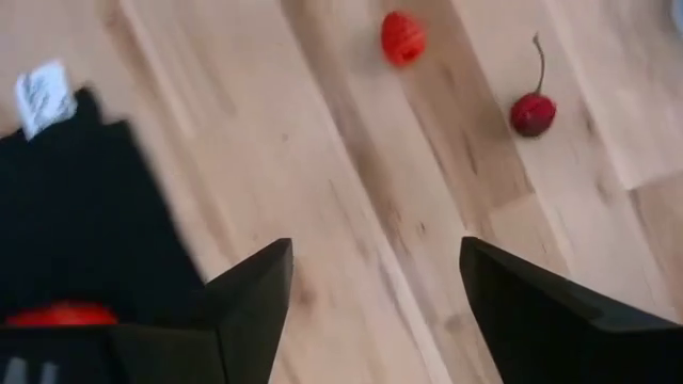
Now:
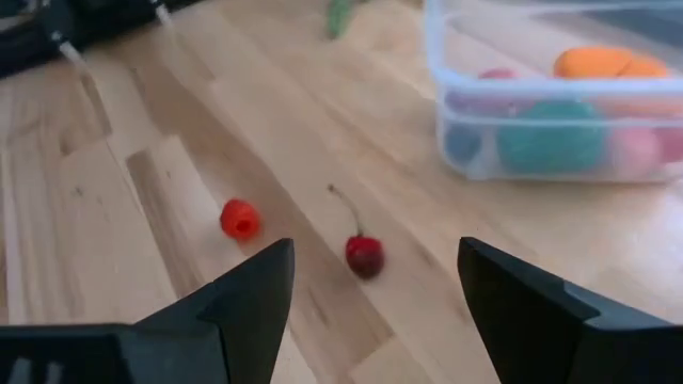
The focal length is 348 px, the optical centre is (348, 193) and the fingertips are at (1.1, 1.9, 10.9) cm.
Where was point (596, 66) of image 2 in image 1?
out of view
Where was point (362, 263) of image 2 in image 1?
[527, 124]
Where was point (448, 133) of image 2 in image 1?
out of view
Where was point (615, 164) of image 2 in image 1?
out of view
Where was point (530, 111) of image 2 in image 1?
out of view
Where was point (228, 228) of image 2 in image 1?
[390, 50]
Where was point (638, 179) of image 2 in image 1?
out of view
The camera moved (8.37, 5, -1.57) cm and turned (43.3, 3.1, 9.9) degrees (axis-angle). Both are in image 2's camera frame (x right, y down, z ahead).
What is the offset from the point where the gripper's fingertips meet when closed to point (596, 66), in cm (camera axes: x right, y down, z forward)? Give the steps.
Match in image 1: out of view, so can't triangulate
Depth ≈ 22.3 cm
Right of the camera ≈ 16.1 cm
Down from the camera ≈ -8.2 cm
Offset = (right, down, depth) - fingertips = (16.1, -8.2, 22.3) - (1.1, 1.9, 10.9) = (15.0, -10.1, 11.4) cm
Would the fingertips close on that exact spot? no
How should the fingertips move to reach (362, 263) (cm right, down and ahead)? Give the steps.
Match in image 1: (527, 124)
Lens distortion: small
Corrected for the turn = (527, 124) rotated by (-43.3, -3.1, -9.9) degrees = (532, 373)
Parallax in x = 532 - 362 = 170 px
Pixels from centre = 532 - 348 = 184 px
Depth = (focal length · move right - pixels from centre · move ahead) / parallax = (348 · 8.37 - 184 · (-1.57)) / 170 = (2912.76 - (-288.88)) / 170 = 3201.64 / 170 = 18.8 cm
Right of the camera = (x - centre x) · depth / focal length = (362 - 348) · 18.8 / 348 = 0.8 cm
Down from the camera = (y - centre y) · depth / focal length = (263 - 193) · 18.8 / 348 = 3.8 cm
Offset = (right, down, depth) - fingertips = (0.8, 3.8, 18.8) - (1.1, 1.9, 10.9) = (-0.3, 1.9, 7.9) cm
Would the fingertips close on that exact spot? no
